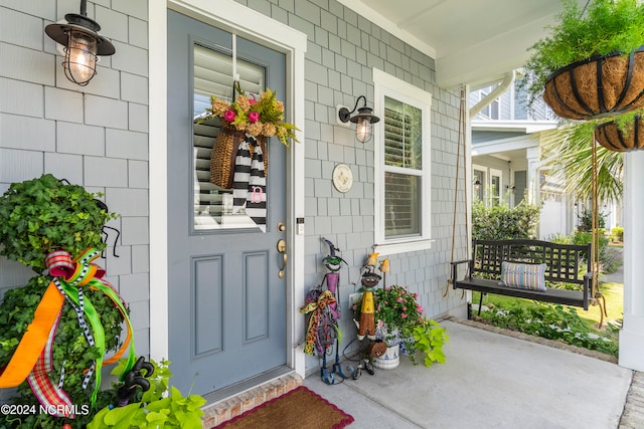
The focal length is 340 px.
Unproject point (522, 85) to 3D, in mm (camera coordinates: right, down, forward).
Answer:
(1276, -818, 2152)

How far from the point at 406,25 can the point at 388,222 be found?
6.14 feet

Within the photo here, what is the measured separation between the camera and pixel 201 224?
2.03 m

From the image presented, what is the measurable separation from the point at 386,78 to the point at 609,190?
320cm

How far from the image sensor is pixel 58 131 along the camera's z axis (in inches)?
58.6

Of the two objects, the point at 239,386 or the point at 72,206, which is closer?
the point at 72,206

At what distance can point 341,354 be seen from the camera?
2693 millimetres

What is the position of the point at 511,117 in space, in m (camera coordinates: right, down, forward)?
(4.88, -2.51, 8.71)

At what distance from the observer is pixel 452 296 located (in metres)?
3.98

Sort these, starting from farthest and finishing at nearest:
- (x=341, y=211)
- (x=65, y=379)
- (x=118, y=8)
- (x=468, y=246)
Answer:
1. (x=468, y=246)
2. (x=341, y=211)
3. (x=118, y=8)
4. (x=65, y=379)

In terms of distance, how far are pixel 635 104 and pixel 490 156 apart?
7.32 meters

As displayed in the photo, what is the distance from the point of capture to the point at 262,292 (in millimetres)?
2285

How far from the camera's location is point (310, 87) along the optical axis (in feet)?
8.15

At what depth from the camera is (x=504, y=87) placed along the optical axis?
12.0ft

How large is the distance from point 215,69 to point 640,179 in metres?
3.17

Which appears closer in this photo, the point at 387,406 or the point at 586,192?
the point at 387,406

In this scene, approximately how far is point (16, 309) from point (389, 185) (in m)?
2.77

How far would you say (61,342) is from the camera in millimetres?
1107

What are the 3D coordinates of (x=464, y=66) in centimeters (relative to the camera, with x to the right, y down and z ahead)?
(147, -153, 351)

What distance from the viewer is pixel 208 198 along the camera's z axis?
2062 mm

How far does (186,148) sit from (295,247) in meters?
0.95

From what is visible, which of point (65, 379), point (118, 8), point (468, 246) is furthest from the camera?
point (468, 246)

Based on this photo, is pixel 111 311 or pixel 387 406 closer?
pixel 111 311
